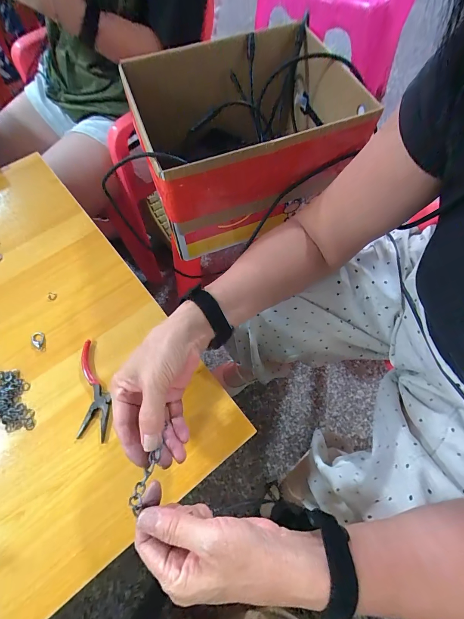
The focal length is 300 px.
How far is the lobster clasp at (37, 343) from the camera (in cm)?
38.3
